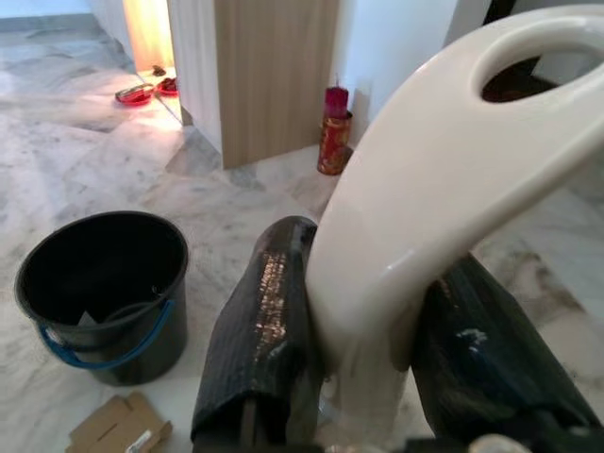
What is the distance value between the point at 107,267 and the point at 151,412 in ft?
1.077

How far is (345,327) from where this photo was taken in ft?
0.212

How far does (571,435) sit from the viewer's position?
0.074 m

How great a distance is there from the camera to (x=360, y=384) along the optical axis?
75mm

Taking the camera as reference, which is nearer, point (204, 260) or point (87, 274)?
point (87, 274)

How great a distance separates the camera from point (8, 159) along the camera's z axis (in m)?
1.300

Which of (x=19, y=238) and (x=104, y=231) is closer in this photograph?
(x=104, y=231)

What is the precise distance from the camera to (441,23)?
1.018m

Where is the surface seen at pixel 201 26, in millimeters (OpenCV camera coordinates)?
(-312, -592, 1151)

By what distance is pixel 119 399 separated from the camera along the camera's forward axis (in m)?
0.797

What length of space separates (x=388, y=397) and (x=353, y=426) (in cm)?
1.3

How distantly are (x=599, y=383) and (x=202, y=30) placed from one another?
1414mm

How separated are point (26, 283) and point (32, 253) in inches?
2.35

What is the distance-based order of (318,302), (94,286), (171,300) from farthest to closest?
(94,286) → (171,300) → (318,302)

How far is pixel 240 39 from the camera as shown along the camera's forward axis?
1135 mm

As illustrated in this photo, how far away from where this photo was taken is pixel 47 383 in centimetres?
81.9

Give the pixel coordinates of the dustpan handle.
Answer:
[444,179]

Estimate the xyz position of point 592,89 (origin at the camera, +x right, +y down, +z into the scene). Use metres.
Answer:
(0.053, -0.024, 0.070)
